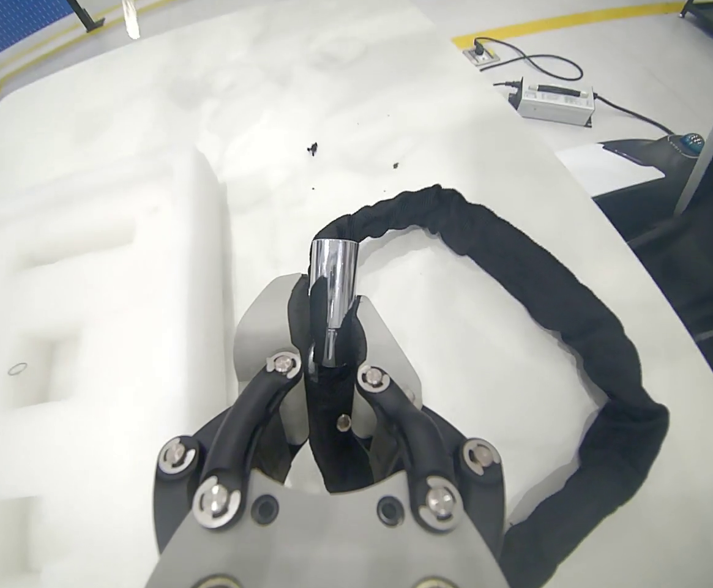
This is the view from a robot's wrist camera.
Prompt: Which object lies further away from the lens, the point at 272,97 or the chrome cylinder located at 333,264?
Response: point at 272,97

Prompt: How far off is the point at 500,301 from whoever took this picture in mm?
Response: 186

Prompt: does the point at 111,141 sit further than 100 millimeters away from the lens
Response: yes

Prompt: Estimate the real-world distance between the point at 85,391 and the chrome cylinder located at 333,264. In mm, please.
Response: 147

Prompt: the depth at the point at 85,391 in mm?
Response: 134

